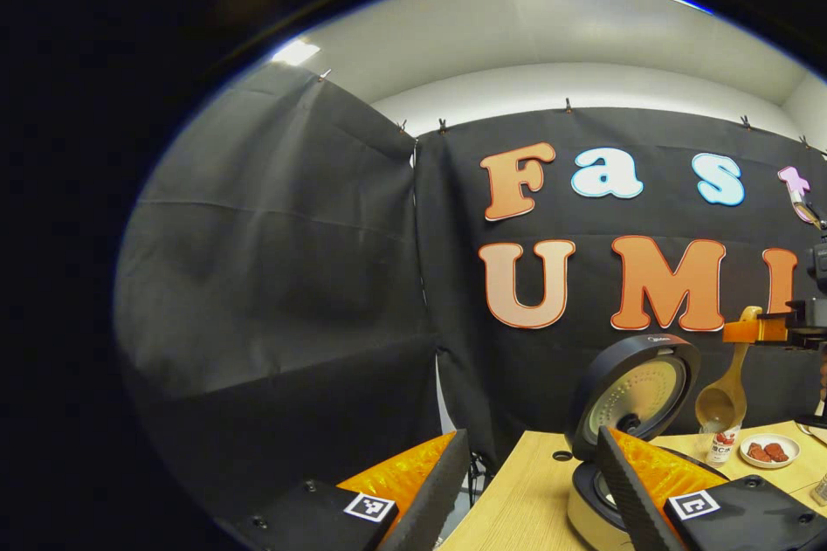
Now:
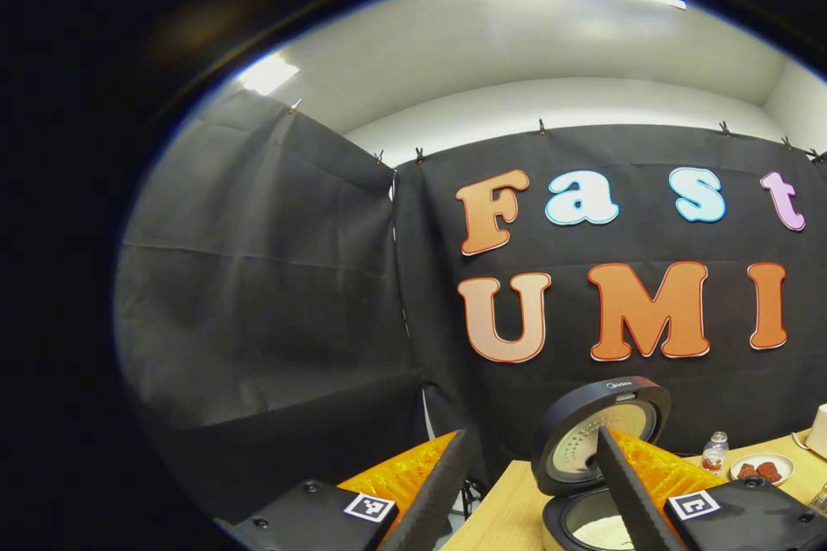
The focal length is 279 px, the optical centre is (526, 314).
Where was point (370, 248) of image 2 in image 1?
[391, 212]
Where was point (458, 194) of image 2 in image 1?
[483, 162]
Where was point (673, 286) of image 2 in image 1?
[693, 262]
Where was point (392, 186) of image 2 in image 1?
[413, 154]
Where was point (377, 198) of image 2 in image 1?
[399, 165]
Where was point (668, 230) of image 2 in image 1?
[690, 210]
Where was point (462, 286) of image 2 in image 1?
[483, 251]
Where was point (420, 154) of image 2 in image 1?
[443, 124]
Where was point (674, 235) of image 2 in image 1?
[695, 214]
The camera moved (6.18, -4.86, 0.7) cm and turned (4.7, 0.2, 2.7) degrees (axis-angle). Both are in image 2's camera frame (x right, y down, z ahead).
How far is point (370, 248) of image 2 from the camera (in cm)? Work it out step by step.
Same point in image 1: (391, 212)
Lens distortion: too large to triangulate
Depth by eye ~ 86.3 cm
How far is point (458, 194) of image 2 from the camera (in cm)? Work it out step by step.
Same point in image 1: (483, 162)
Lens distortion: too large to triangulate
Depth by eye ~ 93.4 cm
